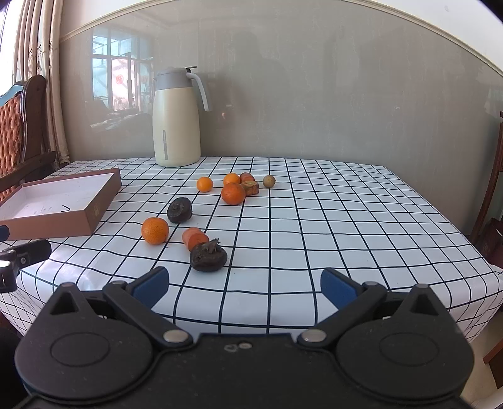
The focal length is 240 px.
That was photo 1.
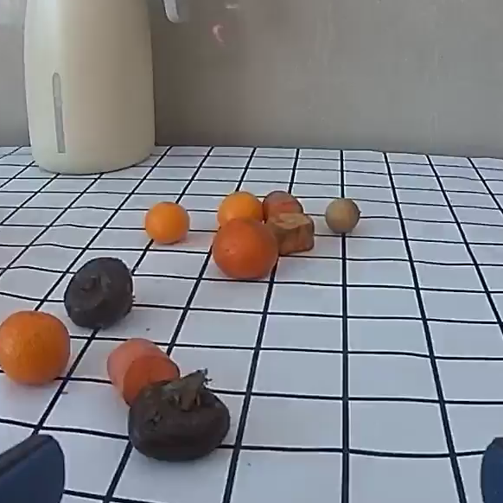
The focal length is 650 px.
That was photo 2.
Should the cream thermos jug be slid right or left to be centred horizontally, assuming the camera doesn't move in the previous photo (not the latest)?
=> Right
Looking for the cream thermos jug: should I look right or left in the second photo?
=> Left
